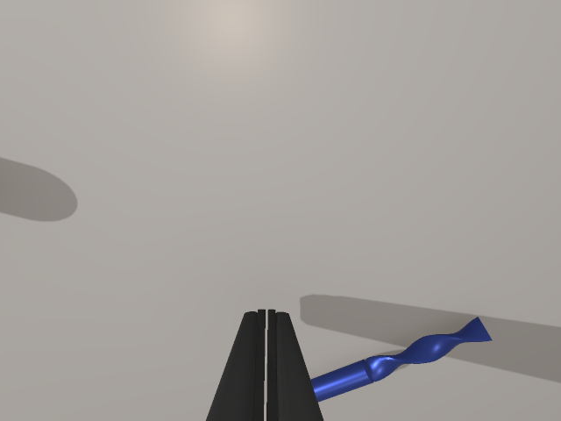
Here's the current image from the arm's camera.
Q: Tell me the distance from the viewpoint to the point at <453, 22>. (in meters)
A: 0.08 m.
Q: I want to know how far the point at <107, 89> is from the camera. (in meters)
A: 0.08 m.
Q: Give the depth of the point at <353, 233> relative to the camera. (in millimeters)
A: 104 mm.
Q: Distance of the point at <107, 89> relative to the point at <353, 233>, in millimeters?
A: 75 mm.
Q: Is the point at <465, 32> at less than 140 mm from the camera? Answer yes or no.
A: Yes.
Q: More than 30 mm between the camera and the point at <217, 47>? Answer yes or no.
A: Yes.
